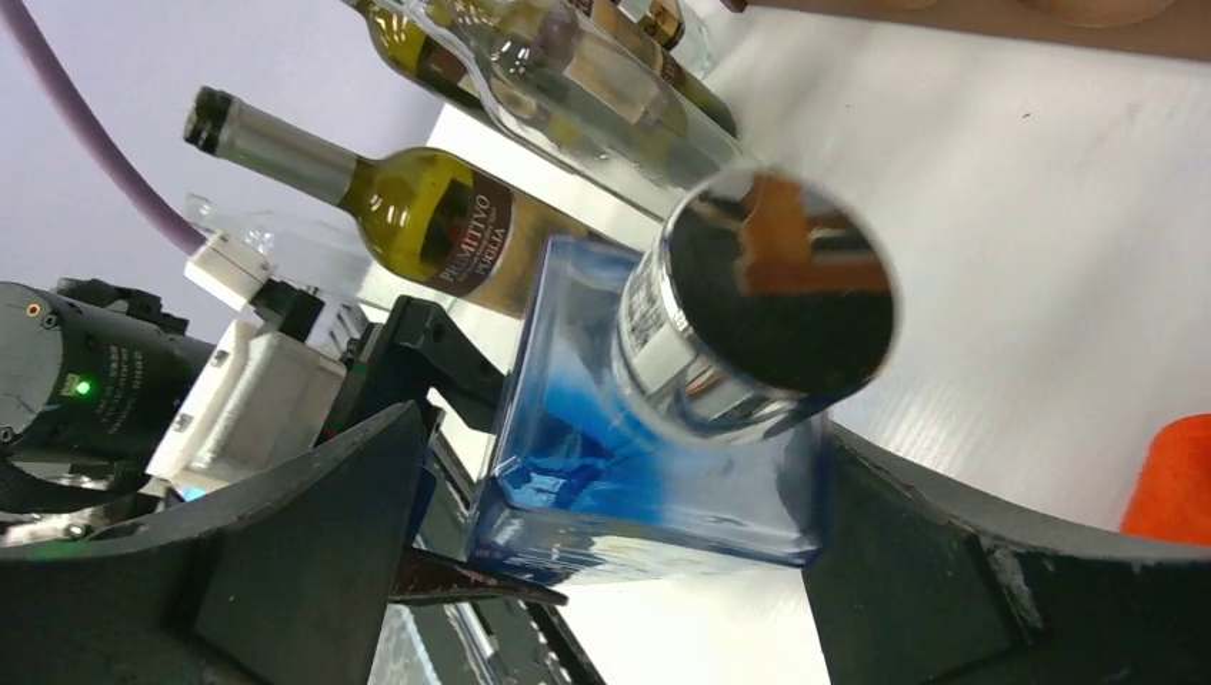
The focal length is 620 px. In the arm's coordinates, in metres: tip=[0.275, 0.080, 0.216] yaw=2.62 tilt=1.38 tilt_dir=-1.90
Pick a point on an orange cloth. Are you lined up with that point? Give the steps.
Orange cloth: at (1171, 500)
Going straight down, the gripper lands at: (909, 510)
Gap right in the picture ≈ 0.093 m
Gap up in the picture ≈ -0.011 m
Picture right, in the arm's axes = (cos(yaw), sin(yaw)) = (cos(2.62), sin(2.62)) = (-0.867, 0.498)
Picture up, in the arm's axes = (-sin(yaw), cos(yaw)) = (-0.498, -0.867)
Move = gap right · picture right + gap up · picture up = 0.093 · (-0.867, 0.498) + (-0.011) · (-0.498, -0.867) = (-0.075, 0.056) m
New position = tip + move = (0.275, 0.080) + (-0.075, 0.056) = (0.200, 0.136) m
Length of the move = √((-0.075)² + 0.056²) = 0.094 m
Lined up (within 0.02 m)? 0.094 ≥ 0.02, so no
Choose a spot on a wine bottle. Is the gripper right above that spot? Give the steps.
Wine bottle: at (456, 231)
Going straight down, the gripper lands at: (909, 510)
Gap right in the picture ≈ -0.143 m
Gap up in the picture ≈ 0.138 m
Picture right, in the arm's axes = (cos(yaw), sin(yaw)) = (cos(2.62), sin(2.62)) = (-0.867, 0.498)
Picture up, in the arm's axes = (-sin(yaw), cos(yaw)) = (-0.498, -0.867)
Move = gap right · picture right + gap up · picture up = -0.143 · (-0.867, 0.498) + 0.138 · (-0.498, -0.867) = (0.055, -0.191) m
New position = tip + move = (0.275, 0.080) + (0.055, -0.191) = (0.330, -0.111) m
Length of the move = √(0.055² + (-0.191)²) = 0.199 m
Lined up (within 0.02 m)? 0.199 ≥ 0.02, so no
